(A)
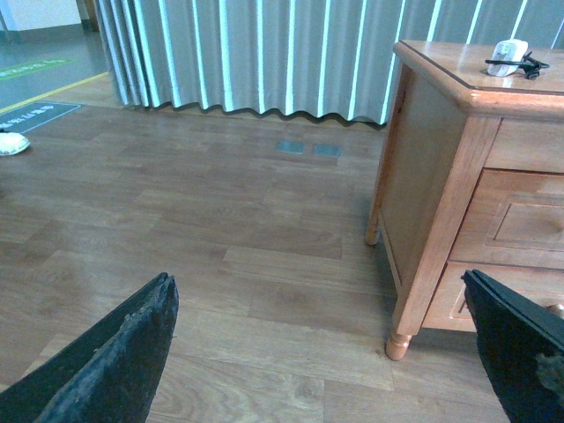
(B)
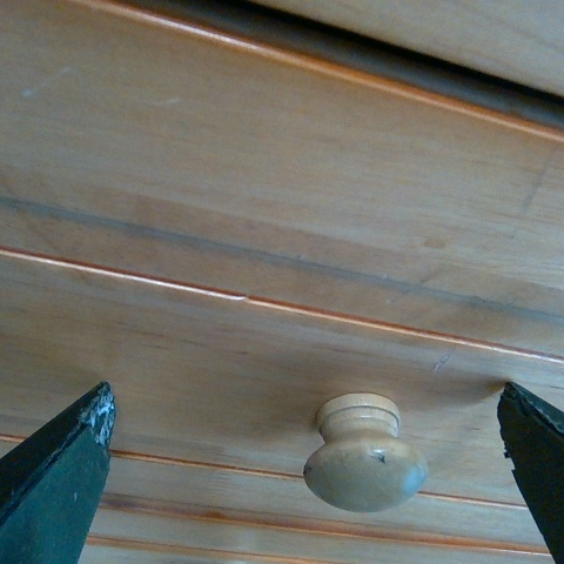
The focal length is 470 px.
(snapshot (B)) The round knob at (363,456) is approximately 2 cm in width.
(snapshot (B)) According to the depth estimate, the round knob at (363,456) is 9 cm from the camera.
